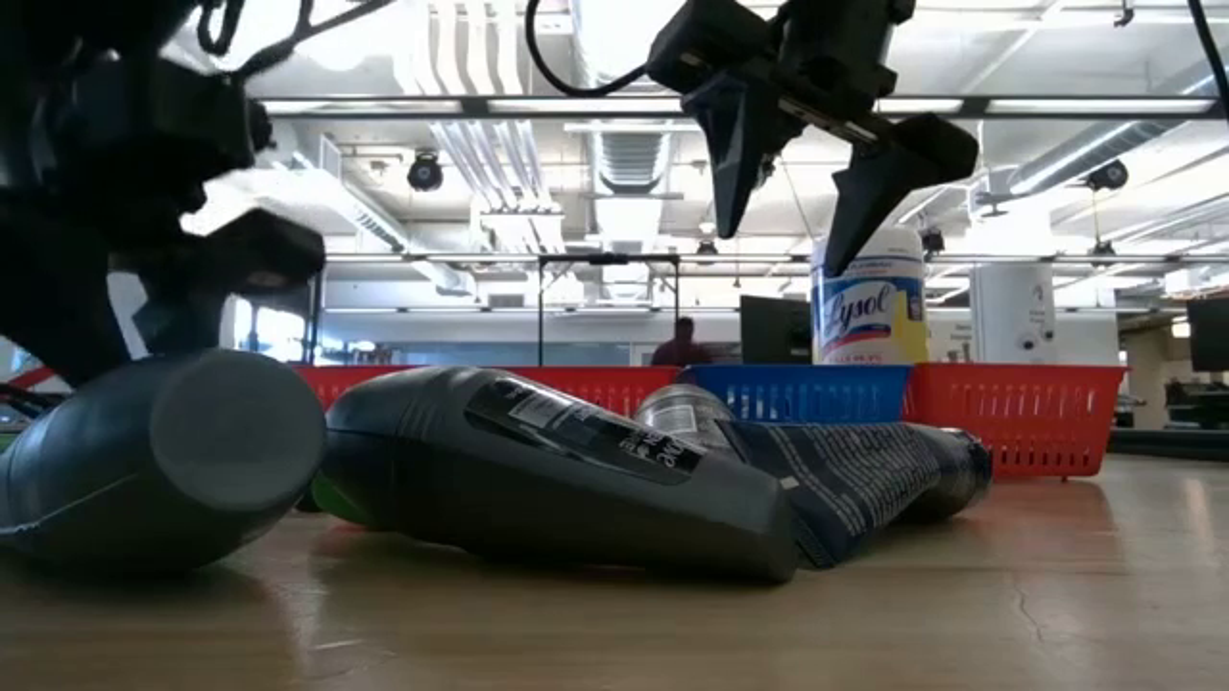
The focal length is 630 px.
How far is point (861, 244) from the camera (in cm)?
34.3
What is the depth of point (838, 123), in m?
0.34
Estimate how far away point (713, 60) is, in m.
0.31
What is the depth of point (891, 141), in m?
0.35
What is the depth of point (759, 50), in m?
0.29
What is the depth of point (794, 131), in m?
0.40
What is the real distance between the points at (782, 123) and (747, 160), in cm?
10.5
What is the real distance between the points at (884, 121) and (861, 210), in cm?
5.4
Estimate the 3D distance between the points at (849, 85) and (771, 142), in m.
0.08
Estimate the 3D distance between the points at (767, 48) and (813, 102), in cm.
5.8
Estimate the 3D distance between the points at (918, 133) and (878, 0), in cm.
7.5
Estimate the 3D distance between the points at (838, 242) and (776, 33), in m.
0.12
